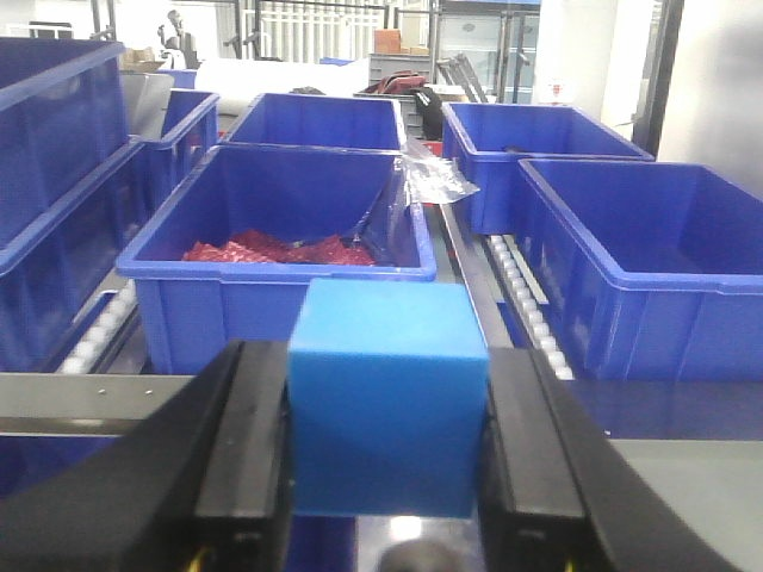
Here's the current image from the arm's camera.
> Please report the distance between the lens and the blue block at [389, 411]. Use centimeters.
10.0
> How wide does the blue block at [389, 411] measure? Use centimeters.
3.3
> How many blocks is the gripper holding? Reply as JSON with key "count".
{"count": 1}
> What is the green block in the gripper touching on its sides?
The block is light blue, not green; the dark gripper fingers touch it.
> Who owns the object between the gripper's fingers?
Can't tell from the photo.
